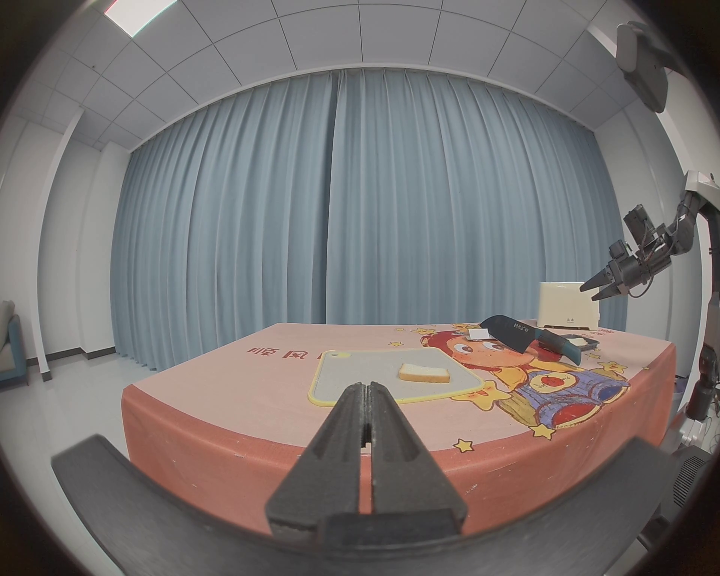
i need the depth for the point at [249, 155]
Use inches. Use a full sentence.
Measured from the camera, the point at [249, 155] is 49 inches away.
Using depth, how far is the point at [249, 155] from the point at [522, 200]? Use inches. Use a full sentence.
The real-world distance between the point at [249, 155] and the point at [522, 200] is approximately 83 inches.
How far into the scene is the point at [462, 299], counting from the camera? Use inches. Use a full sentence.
The camera sees the point at [462, 299] at a depth of 46 inches.
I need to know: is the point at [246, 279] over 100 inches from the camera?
no
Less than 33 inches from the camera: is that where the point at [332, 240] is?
no
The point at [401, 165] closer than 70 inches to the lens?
yes
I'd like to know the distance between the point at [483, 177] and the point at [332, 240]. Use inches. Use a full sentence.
The vector from the point at [483, 177] to the point at [332, 240] has a length of 45 inches.
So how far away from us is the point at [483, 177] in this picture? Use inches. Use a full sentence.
From where the picture was taken, the point at [483, 177] is about 44 inches away.
